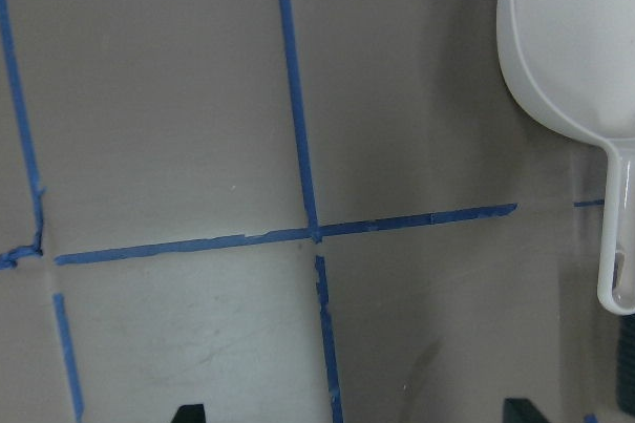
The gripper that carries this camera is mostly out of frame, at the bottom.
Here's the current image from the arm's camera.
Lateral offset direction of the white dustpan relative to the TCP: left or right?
right
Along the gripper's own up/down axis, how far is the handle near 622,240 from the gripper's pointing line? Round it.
up by 3 centimeters
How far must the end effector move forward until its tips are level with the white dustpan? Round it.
29 centimeters
